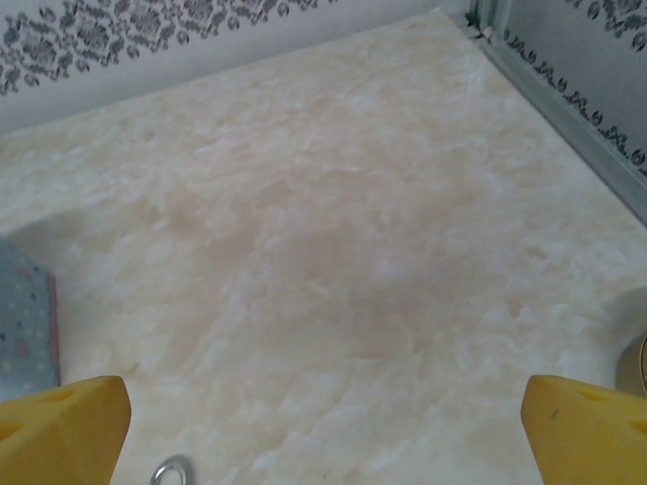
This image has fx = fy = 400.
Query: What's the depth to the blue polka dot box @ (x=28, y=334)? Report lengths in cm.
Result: 27.0
